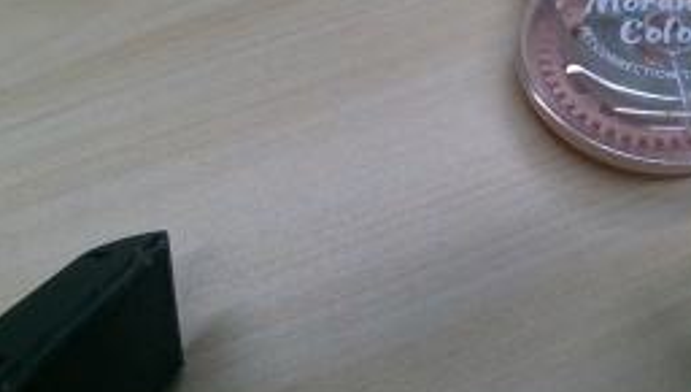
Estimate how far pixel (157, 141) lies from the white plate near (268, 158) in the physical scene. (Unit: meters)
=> Not in the image.
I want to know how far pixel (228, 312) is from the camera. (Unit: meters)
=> 0.105
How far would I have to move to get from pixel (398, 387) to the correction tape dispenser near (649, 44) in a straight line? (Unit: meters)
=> 0.078
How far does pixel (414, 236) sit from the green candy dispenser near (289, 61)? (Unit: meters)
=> No green candy dispenser visible.
